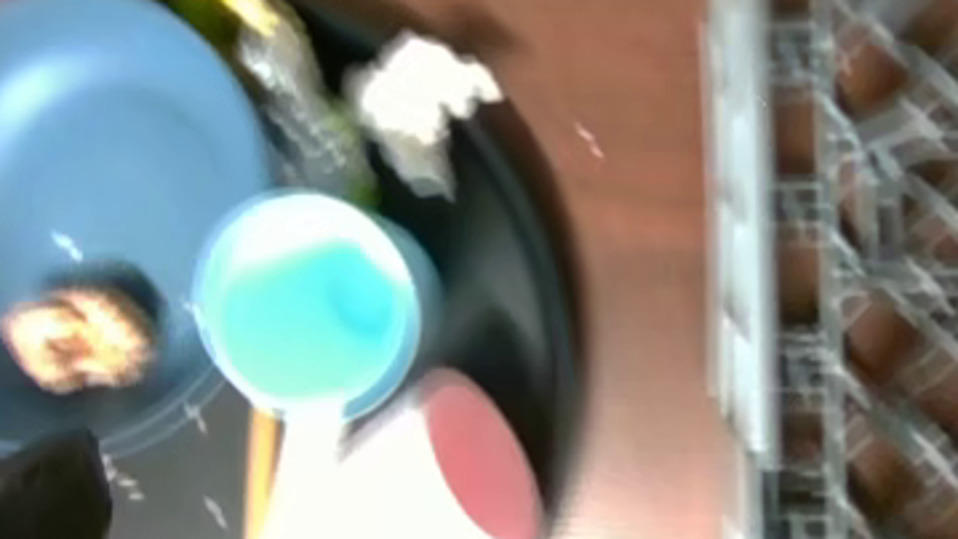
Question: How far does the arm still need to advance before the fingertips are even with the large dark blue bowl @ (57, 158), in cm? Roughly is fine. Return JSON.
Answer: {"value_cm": 31}

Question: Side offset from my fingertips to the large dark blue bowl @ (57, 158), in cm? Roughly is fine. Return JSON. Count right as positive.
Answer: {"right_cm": -24}

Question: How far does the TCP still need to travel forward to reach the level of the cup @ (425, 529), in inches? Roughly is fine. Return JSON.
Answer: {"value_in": 6}

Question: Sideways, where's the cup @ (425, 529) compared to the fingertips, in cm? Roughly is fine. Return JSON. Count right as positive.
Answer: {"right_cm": -4}

